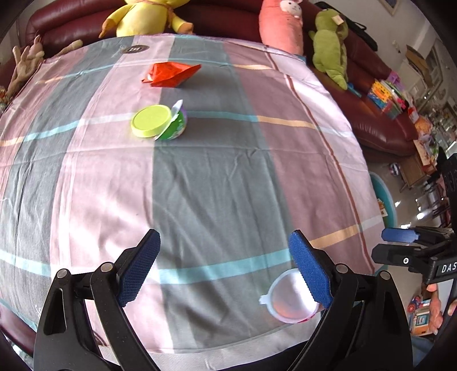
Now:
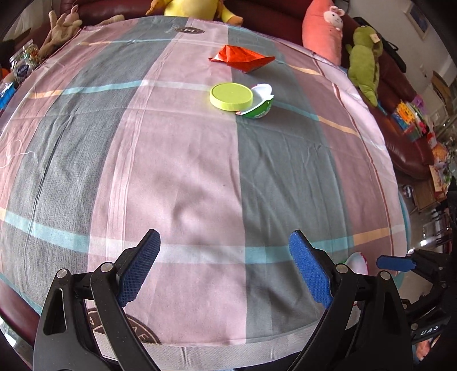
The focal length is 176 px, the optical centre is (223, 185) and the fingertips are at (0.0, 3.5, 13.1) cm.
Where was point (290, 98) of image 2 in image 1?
[225, 103]
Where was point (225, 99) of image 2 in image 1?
[143, 126]
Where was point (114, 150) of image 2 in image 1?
[58, 193]
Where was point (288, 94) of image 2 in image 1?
[223, 99]
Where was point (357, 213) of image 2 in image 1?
[305, 218]
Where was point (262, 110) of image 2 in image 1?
[172, 131]
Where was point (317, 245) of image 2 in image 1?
[244, 262]
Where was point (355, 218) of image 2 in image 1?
[302, 224]
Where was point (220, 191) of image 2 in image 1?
[134, 220]
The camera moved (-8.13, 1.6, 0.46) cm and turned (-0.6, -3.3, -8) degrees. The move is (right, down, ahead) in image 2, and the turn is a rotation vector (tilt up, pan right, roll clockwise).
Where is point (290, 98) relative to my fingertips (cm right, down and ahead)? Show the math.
In image 1: (225, 103)
Lens distortion: too large to triangulate
Estimated depth ≈ 26.4 cm
Right of the camera ≈ 11.9 cm
Down from the camera ≈ -15.3 cm
From the fingertips = (right, down, depth) − fingertips = (11.9, -15.3, 26.4) − (0.0, 3.5, 13.1) = (11.9, -18.8, 13.3) cm
Is that point where the fingertips would close? no
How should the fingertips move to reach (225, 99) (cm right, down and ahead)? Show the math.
In image 1: (143, 126)
Lens distortion: too large to triangulate
Estimated depth ≈ 19.5 cm
Right of the camera ≈ 0.3 cm
Down from the camera ≈ -10.5 cm
From the fingertips = (right, down, depth) − fingertips = (0.3, -10.5, 19.5) − (0.0, 3.5, 13.1) = (0.3, -14.0, 6.4) cm
Is that point where the fingertips would close? no
